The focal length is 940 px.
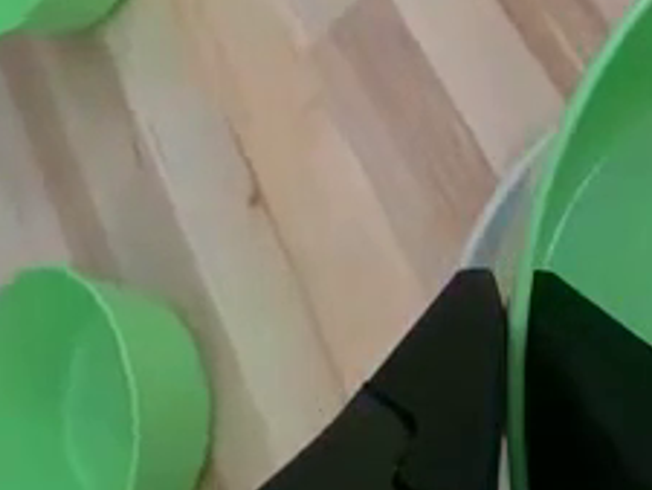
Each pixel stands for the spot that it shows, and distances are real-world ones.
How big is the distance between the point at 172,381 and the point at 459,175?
5.28 inches

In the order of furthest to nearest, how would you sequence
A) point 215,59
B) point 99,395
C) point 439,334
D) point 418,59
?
point 99,395 → point 215,59 → point 418,59 → point 439,334

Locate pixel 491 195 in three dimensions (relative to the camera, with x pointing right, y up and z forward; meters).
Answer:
(0.052, 0.016, 0.294)

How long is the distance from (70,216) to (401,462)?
40.3 centimetres

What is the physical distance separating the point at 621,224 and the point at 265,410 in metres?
0.244

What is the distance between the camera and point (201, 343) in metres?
0.386

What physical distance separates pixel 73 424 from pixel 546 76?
0.264m

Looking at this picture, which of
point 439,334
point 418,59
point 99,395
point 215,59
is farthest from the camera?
point 99,395

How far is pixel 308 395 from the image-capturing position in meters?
0.346

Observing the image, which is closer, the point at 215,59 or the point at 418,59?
the point at 418,59

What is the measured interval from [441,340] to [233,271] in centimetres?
29.3

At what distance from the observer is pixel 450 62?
30.5 centimetres

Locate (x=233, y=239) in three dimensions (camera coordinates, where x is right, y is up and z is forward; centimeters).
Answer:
(-3.5, 0.3, 37.5)

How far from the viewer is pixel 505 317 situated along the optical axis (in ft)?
0.301

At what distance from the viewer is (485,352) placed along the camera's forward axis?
0.083m

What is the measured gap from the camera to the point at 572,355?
8.2 centimetres

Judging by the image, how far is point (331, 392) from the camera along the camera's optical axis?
339 millimetres

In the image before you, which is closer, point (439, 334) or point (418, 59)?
point (439, 334)

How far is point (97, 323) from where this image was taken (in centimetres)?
42.0

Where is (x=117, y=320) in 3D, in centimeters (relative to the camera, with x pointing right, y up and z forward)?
(-7.3, -2.6, 35.1)

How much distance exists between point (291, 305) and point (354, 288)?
3.1cm

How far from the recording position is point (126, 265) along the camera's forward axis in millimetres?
421
